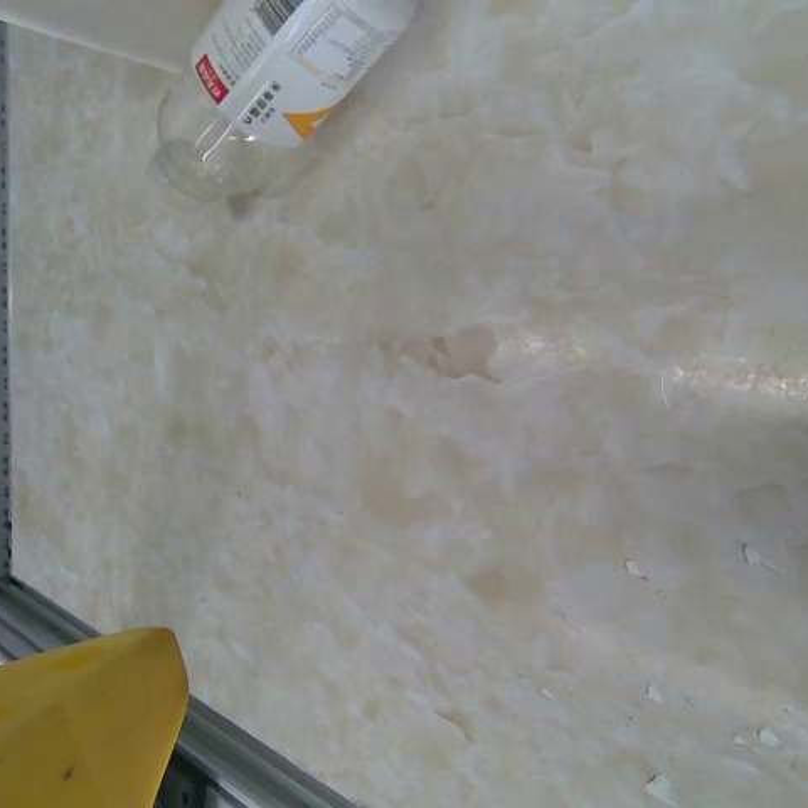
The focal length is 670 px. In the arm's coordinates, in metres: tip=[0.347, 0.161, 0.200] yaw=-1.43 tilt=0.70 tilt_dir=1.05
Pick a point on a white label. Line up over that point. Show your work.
White label: at (275, 63)
Spot straight below the gripper: (784, 485)
Error right in the picture ≈ -0.211 m
Error up in the picture ≈ 0.189 m
Picture right, in the arm's axes = (cos(yaw), sin(yaw)) = (cos(-1.43), sin(-1.43)) = (0.140, -0.990)
Picture up, in the arm's axes = (-sin(yaw), cos(yaw)) = (0.990, 0.140)
Move = error right × picture right + error up × picture up = -0.211 × (0.140, -0.990) + 0.189 × (0.990, 0.140) = (0.158, 0.235) m
Target = tip + move = (0.347, 0.161) + (0.158, 0.235) = (0.505, 0.396) m
Distance to move = √(0.158² + 0.235²) = 0.283 m
Lined up already (within 0.02 m)? 0.283 ≥ 0.02, so no
